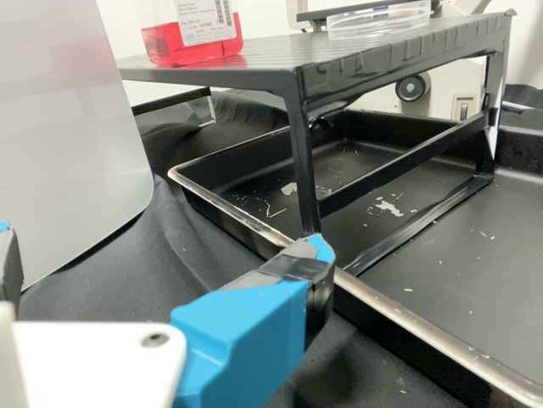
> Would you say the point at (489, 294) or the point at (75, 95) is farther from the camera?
point at (75, 95)
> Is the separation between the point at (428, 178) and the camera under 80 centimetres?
Yes.
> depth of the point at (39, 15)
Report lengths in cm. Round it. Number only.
32
